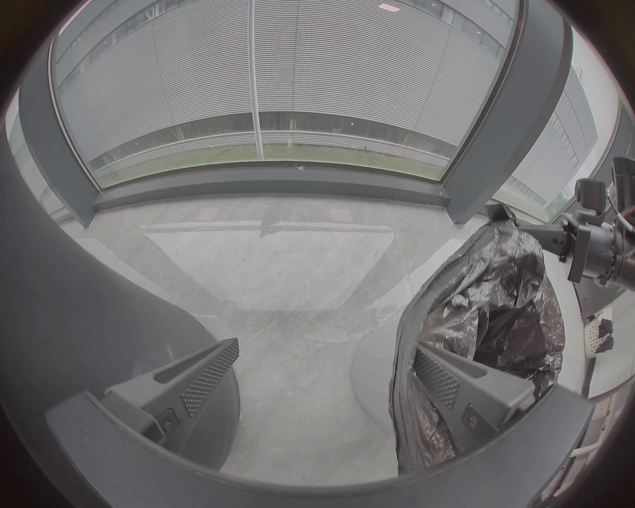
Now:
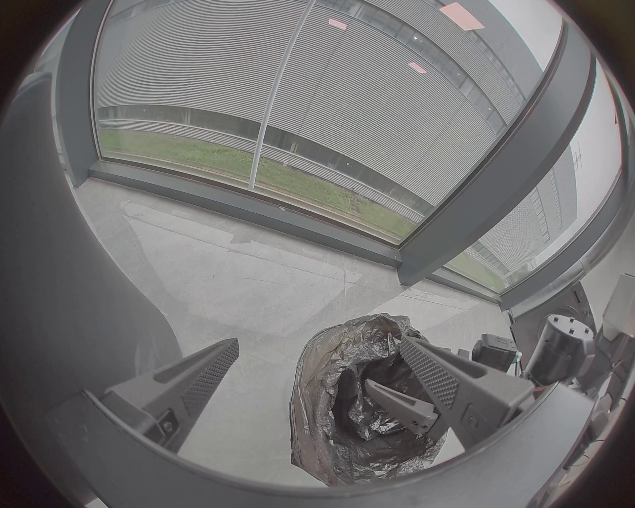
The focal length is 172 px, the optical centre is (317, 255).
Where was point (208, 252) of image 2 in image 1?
[231, 236]
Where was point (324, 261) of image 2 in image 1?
[364, 213]
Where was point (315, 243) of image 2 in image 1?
[348, 197]
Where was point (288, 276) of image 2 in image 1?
[329, 238]
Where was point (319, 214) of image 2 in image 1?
[343, 164]
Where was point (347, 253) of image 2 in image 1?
[386, 199]
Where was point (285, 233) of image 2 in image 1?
[311, 194]
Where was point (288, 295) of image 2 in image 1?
[334, 259]
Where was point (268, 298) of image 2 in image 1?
[311, 268]
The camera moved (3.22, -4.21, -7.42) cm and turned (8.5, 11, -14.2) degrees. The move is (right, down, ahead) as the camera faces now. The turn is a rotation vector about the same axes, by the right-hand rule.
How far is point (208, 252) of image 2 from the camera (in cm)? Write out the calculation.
Match in image 1: (231, 236)
Lens distortion: too large to triangulate
Estimated depth ≈ 42.5 cm
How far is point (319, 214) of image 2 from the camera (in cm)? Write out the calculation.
Match in image 1: (343, 164)
Lens distortion: too large to triangulate
Estimated depth ≈ 61.4 cm
